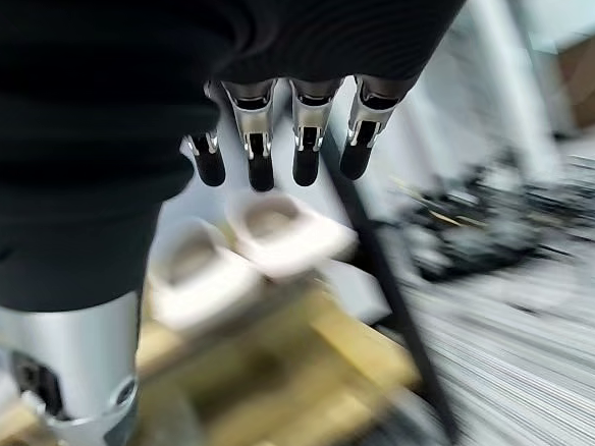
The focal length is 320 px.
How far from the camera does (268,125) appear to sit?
0.494 feet

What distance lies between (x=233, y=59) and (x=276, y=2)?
1.3cm

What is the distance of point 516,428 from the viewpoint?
0.68 metres

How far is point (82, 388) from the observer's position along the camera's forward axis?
0.06 meters

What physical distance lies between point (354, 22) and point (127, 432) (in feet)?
0.33

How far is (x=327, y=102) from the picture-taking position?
0.458ft

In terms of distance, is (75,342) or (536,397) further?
(536,397)

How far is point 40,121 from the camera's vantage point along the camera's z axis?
0.04 m

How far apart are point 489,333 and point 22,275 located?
1122 millimetres

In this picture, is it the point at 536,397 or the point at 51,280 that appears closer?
the point at 51,280

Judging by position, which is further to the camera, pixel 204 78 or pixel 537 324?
pixel 537 324

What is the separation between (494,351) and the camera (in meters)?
0.89

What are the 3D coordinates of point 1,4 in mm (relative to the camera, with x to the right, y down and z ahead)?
(-33, -25, 34)

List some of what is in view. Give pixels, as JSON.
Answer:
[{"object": "pink slippers", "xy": [238, 249]}]

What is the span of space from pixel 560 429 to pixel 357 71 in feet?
2.91

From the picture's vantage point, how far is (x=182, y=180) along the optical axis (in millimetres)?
60

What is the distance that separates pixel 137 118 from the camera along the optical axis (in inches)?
1.85

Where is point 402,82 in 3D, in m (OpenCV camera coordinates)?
(0.031, -0.041, 0.099)
